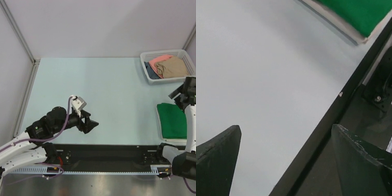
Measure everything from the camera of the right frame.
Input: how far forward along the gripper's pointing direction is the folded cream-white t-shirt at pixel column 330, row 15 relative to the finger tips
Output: 16.3 inches
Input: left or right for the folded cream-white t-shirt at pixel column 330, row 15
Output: right
